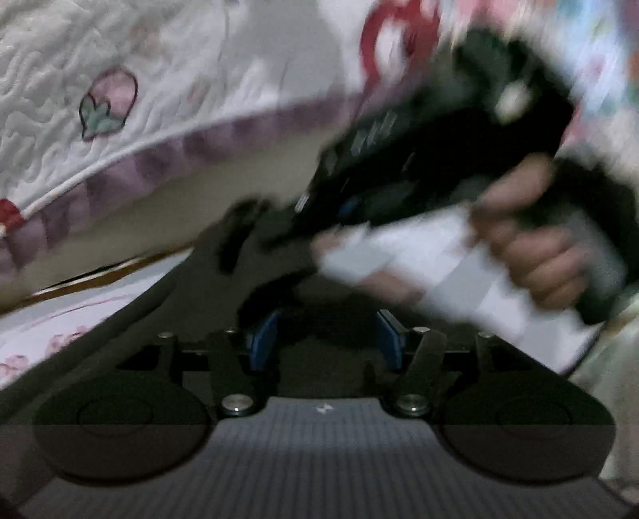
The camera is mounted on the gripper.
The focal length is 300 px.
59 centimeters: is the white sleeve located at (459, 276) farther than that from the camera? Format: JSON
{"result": false}
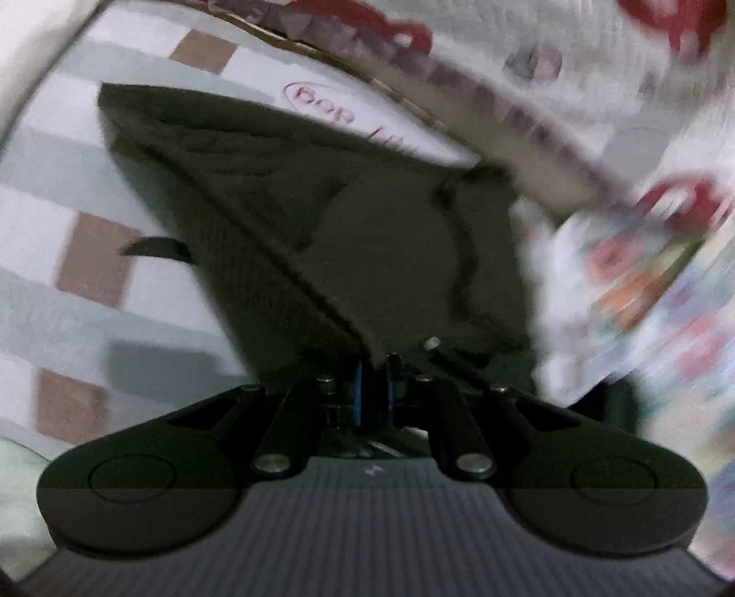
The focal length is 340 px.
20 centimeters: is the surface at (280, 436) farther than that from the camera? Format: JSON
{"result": false}
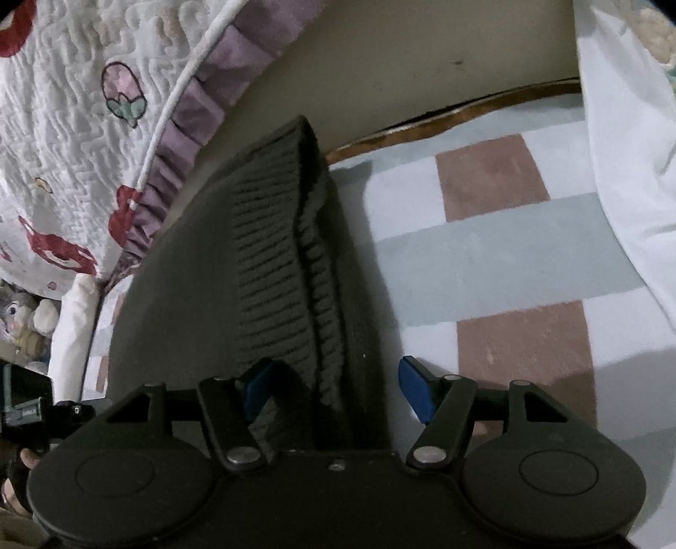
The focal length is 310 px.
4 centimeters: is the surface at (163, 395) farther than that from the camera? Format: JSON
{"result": true}
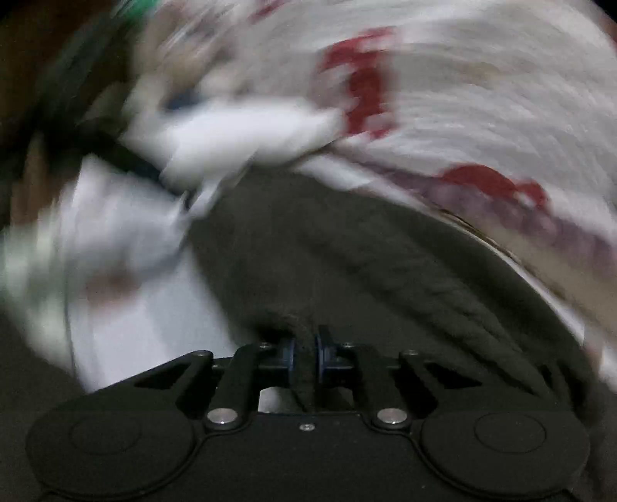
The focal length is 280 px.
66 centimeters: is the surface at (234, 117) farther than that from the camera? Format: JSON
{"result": false}
